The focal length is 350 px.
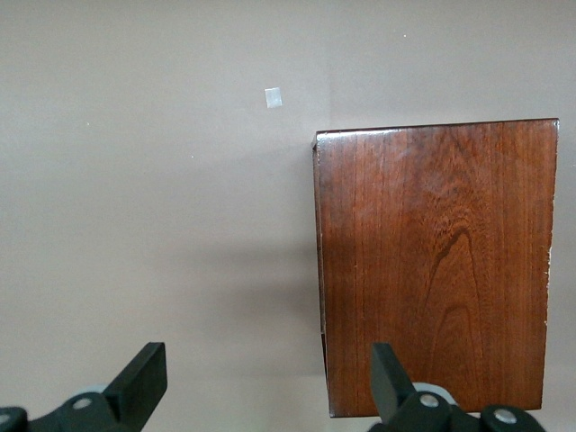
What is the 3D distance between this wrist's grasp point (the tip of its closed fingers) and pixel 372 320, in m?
0.264

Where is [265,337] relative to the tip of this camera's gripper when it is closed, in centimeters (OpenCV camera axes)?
(-3.5, 15.0, 46.8)

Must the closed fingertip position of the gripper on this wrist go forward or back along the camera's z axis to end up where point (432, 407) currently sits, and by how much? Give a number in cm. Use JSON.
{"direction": "back", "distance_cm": 6.4}

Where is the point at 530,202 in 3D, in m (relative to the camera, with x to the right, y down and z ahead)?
(0.262, -0.019, 0.378)

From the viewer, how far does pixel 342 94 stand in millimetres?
565

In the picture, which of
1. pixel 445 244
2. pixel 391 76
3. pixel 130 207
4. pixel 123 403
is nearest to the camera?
pixel 123 403

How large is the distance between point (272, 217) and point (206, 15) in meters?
0.340

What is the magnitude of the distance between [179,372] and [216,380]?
0.070 metres

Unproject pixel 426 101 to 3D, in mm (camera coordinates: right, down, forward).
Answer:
(220, -193, 563)

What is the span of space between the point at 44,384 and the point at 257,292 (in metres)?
0.448

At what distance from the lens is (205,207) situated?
599 mm

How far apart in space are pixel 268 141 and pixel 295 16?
0.200m

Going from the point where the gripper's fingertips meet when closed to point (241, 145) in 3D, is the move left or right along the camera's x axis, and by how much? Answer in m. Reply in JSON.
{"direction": "left", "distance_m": 0.071}

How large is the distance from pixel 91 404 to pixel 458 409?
0.111 m

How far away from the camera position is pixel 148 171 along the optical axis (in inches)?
23.28

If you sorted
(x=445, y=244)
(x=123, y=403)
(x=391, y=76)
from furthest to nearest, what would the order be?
(x=391, y=76) → (x=445, y=244) → (x=123, y=403)

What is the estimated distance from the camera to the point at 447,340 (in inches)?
15.91

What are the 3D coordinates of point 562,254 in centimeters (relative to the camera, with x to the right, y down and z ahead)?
(47.2, 6.0, 59.9)

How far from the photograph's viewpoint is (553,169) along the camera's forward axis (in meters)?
0.372

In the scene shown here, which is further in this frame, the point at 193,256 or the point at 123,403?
the point at 193,256

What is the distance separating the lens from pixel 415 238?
0.386m

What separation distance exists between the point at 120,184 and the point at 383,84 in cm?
47.2

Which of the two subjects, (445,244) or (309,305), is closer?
(445,244)

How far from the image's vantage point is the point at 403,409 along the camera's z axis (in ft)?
0.338

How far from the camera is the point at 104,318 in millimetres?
633

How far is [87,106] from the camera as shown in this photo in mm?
577

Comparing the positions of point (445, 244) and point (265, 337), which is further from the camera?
point (265, 337)
